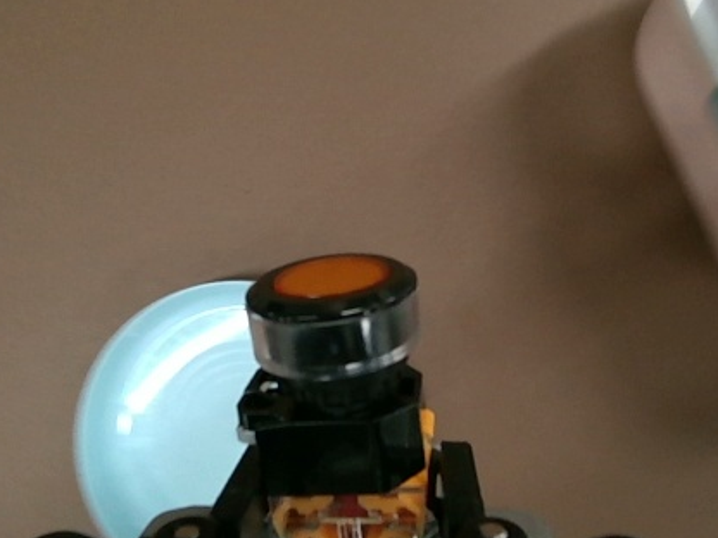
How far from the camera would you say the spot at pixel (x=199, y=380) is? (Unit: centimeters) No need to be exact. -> 39 centimeters
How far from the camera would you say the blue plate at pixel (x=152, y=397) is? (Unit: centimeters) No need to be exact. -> 40 centimeters
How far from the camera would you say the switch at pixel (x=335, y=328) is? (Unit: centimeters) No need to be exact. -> 13 centimeters
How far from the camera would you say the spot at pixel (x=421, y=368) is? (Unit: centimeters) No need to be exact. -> 39 centimeters
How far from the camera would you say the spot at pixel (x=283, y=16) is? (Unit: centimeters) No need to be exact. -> 39 centimeters
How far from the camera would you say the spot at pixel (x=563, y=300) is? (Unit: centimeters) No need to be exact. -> 38 centimeters
